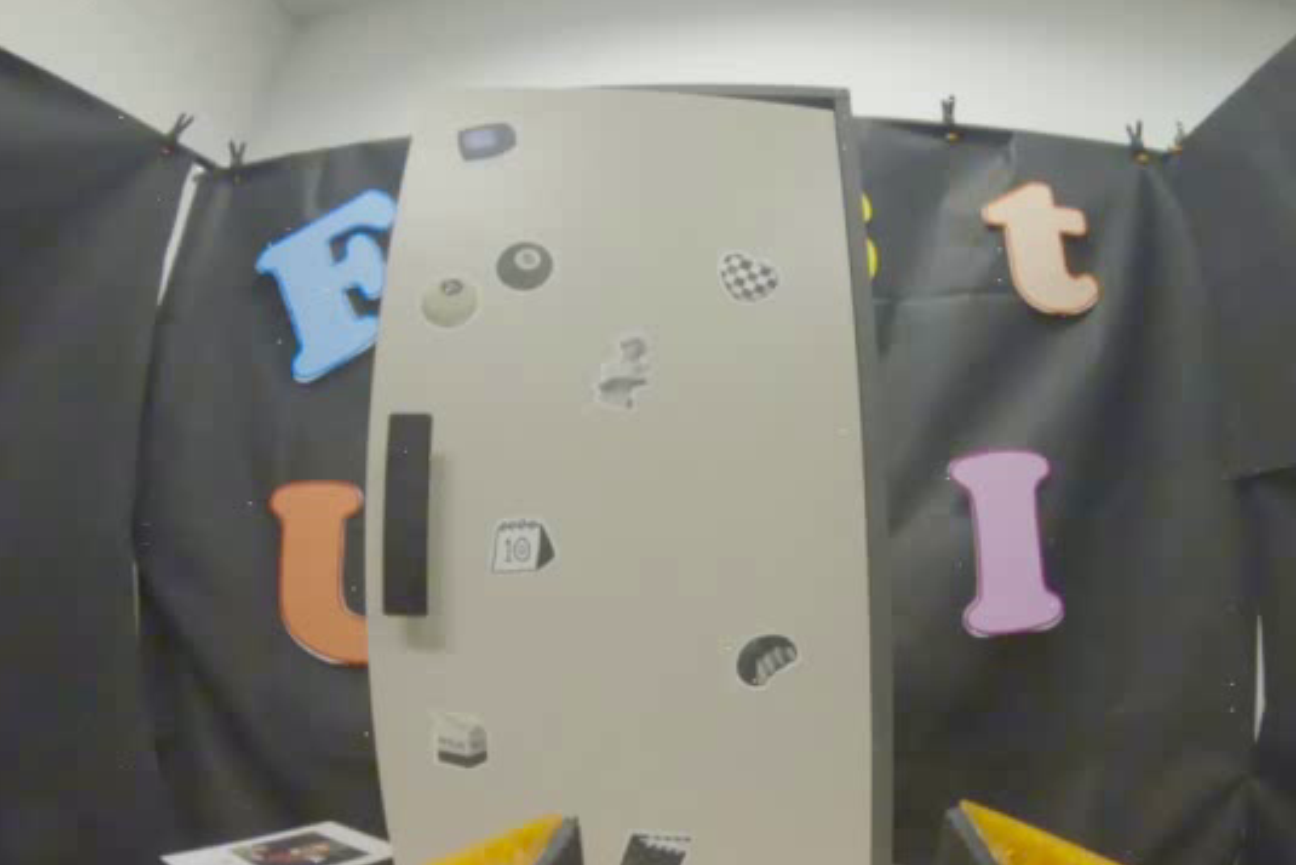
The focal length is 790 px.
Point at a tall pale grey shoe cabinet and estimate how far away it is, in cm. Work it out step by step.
Location: (621, 526)
Opposite edges: (362, 562), (871, 551)
Apparent size = sqrt((871 - 362)**2 + (562 - 551)**2) = 509 px
Actual size ~ 37.1 cm
Depth = focal length * actual size / apparent size = 790 * 37.1 / 509 = 57.6 cm
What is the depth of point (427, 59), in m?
1.677
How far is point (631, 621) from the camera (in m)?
0.564
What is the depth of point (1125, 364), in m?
1.206
